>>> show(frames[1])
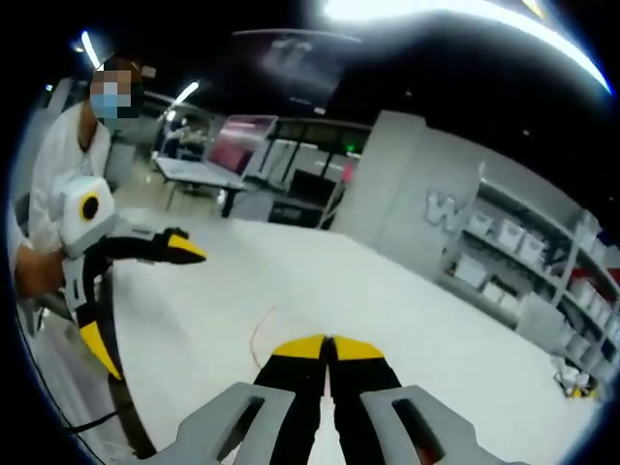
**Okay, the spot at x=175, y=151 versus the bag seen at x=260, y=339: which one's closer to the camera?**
bag seen at x=260, y=339

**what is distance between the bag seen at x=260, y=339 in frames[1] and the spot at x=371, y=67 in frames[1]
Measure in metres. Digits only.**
2.57

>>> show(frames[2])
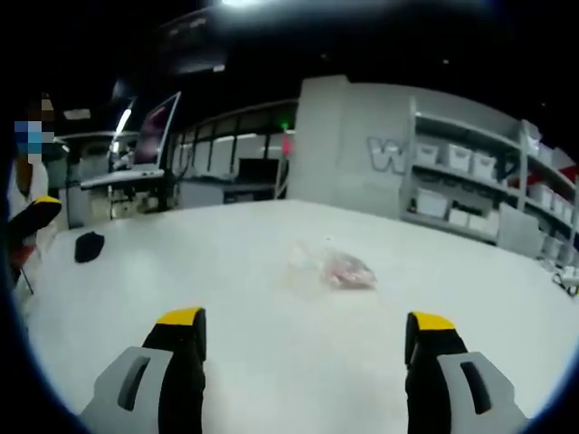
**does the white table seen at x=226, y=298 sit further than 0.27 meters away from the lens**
No

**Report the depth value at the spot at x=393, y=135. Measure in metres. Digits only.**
1.67

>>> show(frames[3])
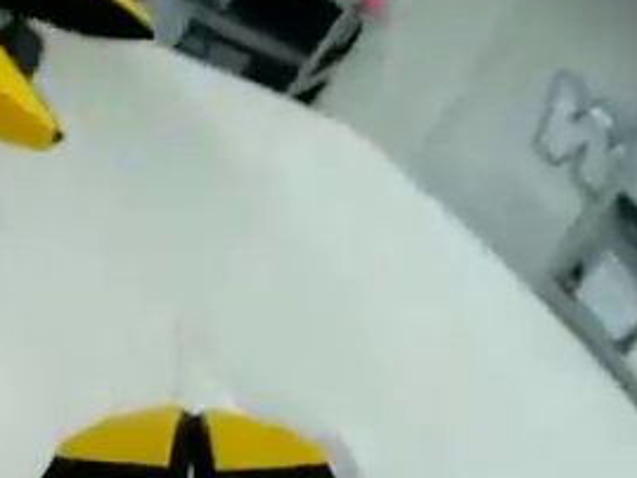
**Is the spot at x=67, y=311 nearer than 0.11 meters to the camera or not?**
No

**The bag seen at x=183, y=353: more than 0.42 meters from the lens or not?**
No

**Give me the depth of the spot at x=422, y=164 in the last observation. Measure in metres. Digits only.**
2.21

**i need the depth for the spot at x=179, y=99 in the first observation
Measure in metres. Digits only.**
2.71

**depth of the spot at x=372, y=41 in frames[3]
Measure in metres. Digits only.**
2.24

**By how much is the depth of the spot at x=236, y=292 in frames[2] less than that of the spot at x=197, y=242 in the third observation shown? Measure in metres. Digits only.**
0.10

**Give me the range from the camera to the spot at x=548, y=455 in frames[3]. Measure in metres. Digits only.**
0.36

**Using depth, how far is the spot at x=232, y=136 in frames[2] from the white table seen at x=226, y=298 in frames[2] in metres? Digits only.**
3.46

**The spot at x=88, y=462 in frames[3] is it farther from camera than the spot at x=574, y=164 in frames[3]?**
No

